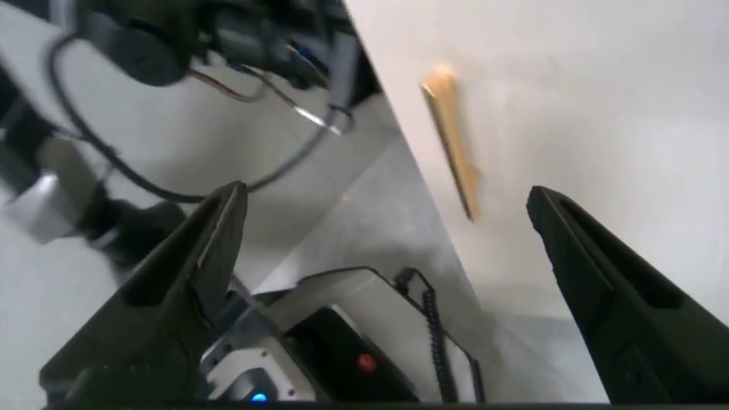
1. Estimate the distance from the camera to point (469, 333). Roughly is fine.
It's 800 mm away.
2. At what distance from the camera does point (311, 234) appear? Roughly is fine.
1065 mm.
3. Judging from the image, how far is point (390, 213) from point (194, 93)? Roughly is fine.
About 538 mm, straight-line.
4. Give me the depth of point (240, 354). Roughly is fine.
Roughly 507 mm from the viewpoint.
5. Given point (353, 324) and point (390, 213), return the one closer to the camera.
point (353, 324)
6. Point (194, 93) is how far from the camera? Roughly is fine.
Depth: 698 mm.
